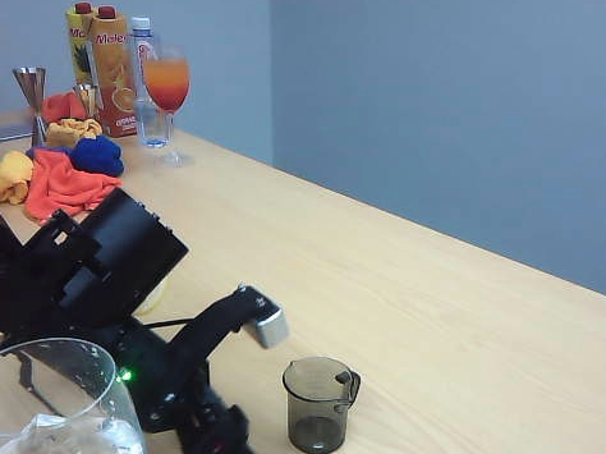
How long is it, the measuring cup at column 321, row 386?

Around 8.3 centimeters, longest side.

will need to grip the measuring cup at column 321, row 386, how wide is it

Around 5.1 centimeters, I'd say.

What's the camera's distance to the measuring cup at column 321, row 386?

Its depth is about 48.9 centimeters.

